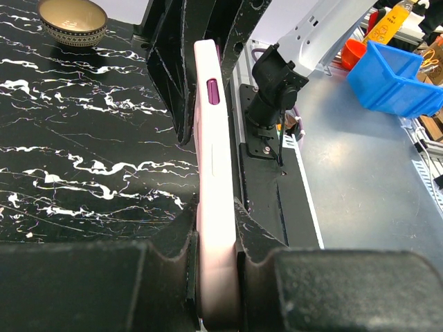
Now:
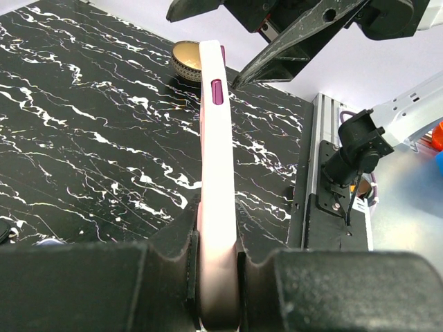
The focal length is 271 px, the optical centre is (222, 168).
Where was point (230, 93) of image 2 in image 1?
[130, 52]
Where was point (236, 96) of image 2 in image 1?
[138, 55]
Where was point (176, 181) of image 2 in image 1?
[91, 170]
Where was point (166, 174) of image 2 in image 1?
[76, 166]
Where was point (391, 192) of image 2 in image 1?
[314, 121]
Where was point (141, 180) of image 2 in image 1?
[46, 181]
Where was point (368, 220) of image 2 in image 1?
[299, 154]
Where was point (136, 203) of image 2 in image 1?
[47, 209]
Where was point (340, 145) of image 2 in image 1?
[257, 87]
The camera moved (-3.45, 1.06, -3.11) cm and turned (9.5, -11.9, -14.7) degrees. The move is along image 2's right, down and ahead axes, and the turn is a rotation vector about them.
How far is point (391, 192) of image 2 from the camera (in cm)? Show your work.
In image 1: (314, 121)
Lens distortion: small
Corrected for the turn = (314, 121) rotated by (-9.5, 11.9, 14.7) degrees = (385, 198)
Shift in x = 385 - 391 = -6 px, too small to triangulate
Depth ≈ 60.8 cm
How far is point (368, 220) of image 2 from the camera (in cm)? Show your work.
In image 1: (299, 154)
Lens distortion: small
Corrected for the turn = (299, 154) rotated by (-9.5, 11.9, 14.7) degrees = (361, 229)
Shift in y = 229 - 220 = 9 px, too small to triangulate
Depth ≈ 52.9 cm
